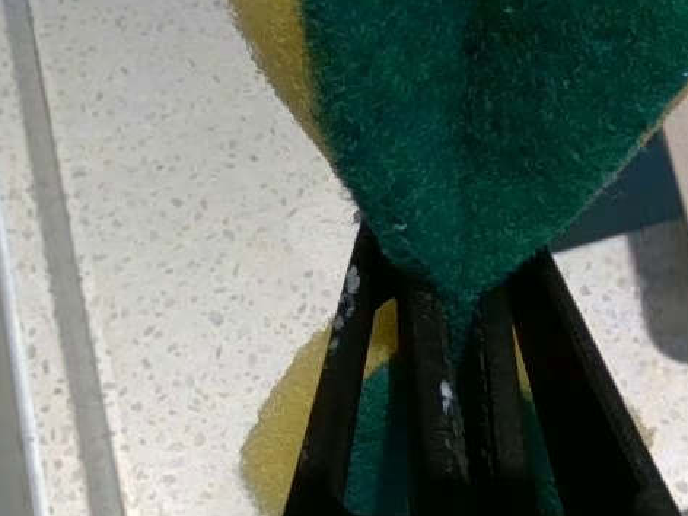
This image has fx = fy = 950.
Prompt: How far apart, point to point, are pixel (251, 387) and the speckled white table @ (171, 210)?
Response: 81 millimeters

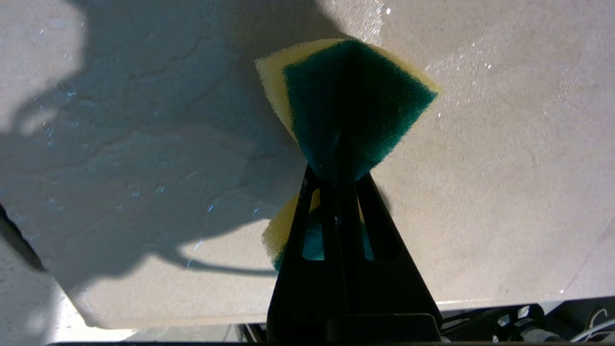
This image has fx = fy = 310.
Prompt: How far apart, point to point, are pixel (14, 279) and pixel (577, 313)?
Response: 1009 millimeters

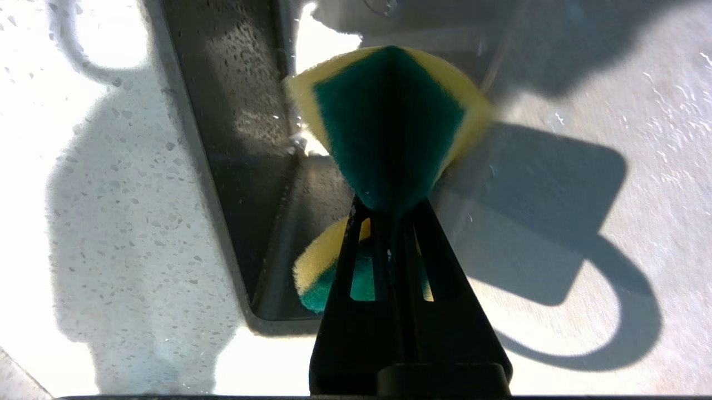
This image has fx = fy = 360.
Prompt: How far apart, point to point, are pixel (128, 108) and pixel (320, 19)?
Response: 225 millimeters

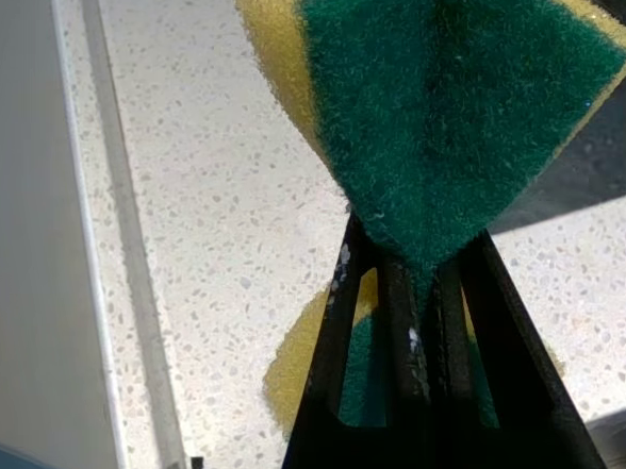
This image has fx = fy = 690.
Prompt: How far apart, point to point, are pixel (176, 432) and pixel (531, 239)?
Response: 192 millimeters

